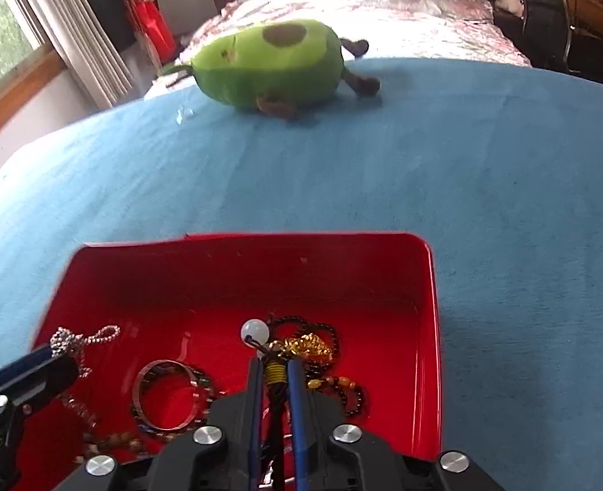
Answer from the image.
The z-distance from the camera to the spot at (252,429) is 8 cm.
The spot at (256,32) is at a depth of 35 cm.
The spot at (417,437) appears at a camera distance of 17 cm.
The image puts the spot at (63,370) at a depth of 13 cm.
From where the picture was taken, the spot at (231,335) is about 24 cm away.
